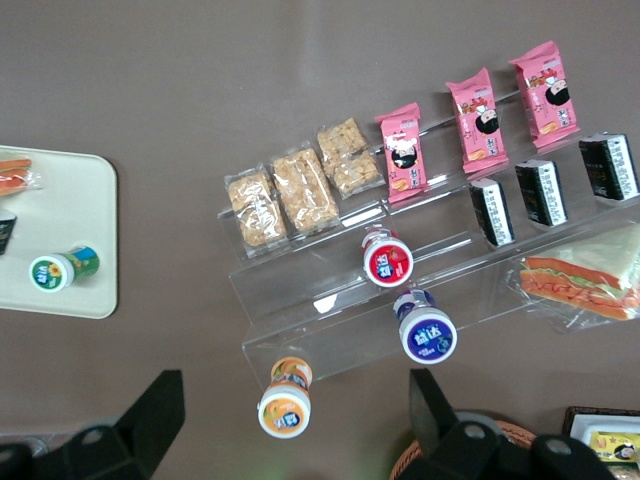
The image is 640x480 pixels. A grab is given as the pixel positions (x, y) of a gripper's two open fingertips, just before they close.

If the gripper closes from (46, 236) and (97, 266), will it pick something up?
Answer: No

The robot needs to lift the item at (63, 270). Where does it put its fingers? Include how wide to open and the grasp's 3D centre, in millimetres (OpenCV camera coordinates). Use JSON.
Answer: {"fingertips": [[52, 246], [74, 290]], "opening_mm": 73, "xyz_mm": [-390, 42, 571]}

